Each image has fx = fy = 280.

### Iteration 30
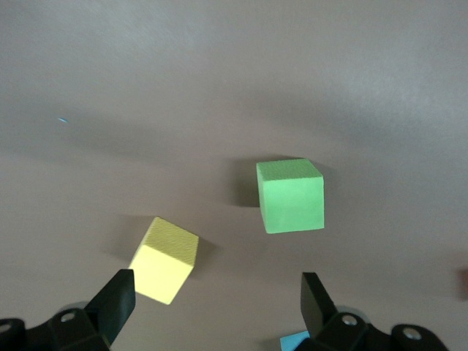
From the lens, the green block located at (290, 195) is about 277mm away.

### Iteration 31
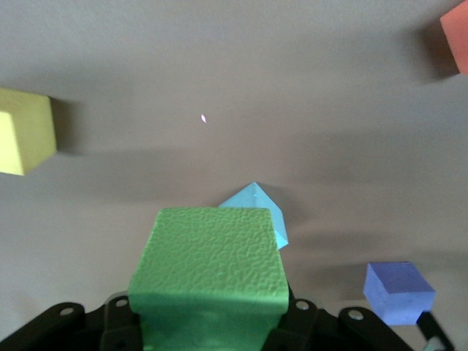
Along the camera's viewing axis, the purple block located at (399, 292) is 361mm out.

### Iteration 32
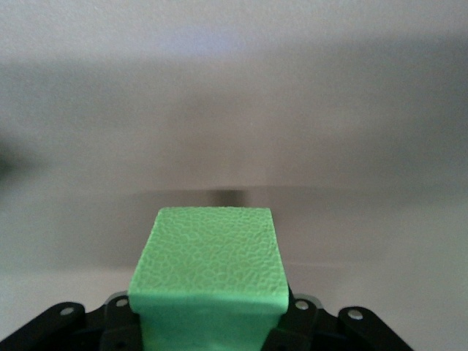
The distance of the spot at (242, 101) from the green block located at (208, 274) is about 91mm.

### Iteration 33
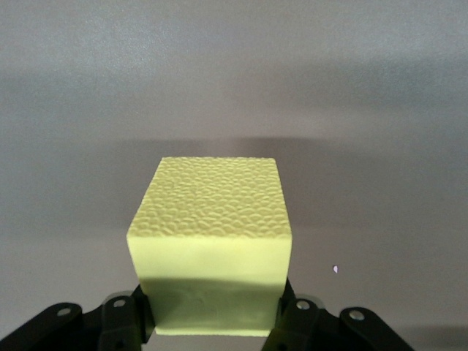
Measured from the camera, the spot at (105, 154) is 236mm away.
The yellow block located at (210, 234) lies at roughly 102mm from the camera.
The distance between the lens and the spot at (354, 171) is 231mm.
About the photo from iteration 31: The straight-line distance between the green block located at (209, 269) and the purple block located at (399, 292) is 348mm.
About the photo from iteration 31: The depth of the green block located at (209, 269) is 114mm.

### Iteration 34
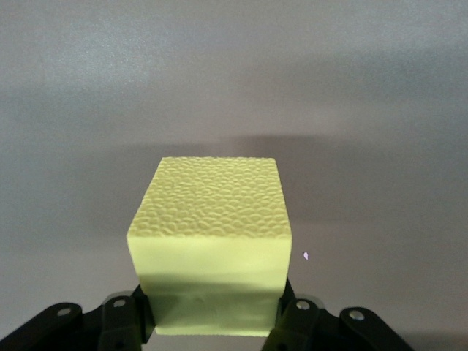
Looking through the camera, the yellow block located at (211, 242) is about 102mm away.
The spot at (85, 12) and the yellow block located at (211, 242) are 193mm apart.

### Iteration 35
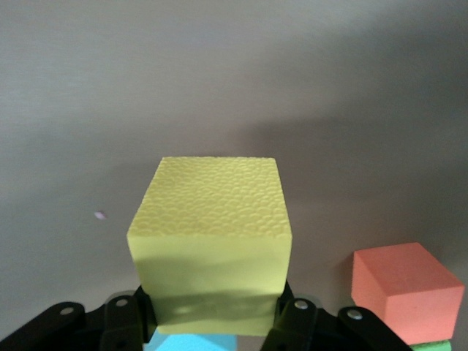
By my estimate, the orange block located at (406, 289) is 219mm from the camera.
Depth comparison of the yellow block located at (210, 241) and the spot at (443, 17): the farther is the spot at (443, 17).
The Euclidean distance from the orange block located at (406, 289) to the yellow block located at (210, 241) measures 194mm.
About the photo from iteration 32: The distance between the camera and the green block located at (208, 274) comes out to 109mm.
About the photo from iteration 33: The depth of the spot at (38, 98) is 221mm.
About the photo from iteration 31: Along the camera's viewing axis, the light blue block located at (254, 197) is 320mm out.
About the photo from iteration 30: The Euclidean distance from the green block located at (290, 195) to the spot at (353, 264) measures 183mm.
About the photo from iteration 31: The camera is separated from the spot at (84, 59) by 277mm.
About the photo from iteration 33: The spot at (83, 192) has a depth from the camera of 250mm.
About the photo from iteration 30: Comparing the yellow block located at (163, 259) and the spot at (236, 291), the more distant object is the spot at (236, 291).
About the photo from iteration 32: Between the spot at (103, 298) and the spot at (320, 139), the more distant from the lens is the spot at (103, 298).
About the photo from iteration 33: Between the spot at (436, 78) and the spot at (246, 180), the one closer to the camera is the spot at (246, 180).
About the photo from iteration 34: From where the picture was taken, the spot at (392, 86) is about 205mm away.
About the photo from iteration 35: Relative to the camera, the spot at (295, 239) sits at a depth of 262mm.
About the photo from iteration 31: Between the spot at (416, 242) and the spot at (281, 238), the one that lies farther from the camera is the spot at (416, 242).
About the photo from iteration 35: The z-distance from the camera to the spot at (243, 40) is 197mm.
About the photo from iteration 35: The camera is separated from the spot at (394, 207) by 253mm.
